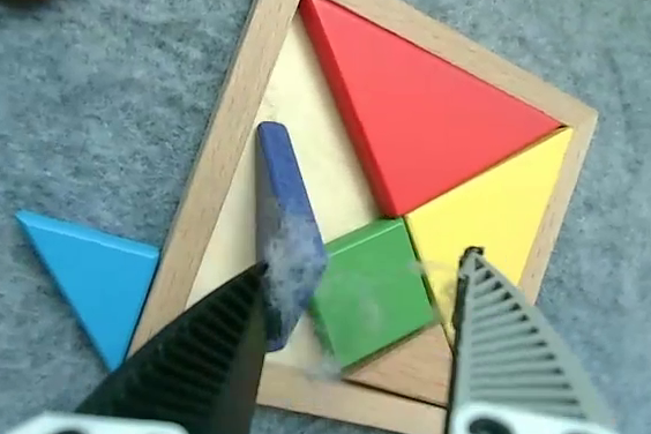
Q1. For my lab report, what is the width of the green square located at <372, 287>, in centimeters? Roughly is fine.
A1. 4 cm

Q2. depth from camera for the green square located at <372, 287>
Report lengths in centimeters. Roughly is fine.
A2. 16 cm

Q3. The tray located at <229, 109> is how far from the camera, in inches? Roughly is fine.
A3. 5 in

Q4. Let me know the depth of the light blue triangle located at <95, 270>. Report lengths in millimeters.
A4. 130 mm

